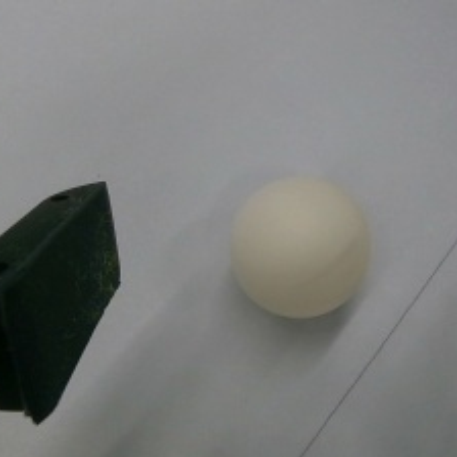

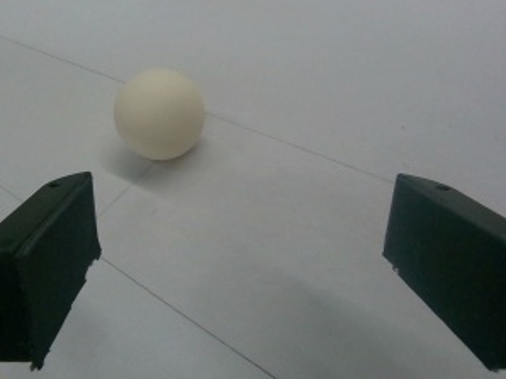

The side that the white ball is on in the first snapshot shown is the right.
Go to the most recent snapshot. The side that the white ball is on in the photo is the left.
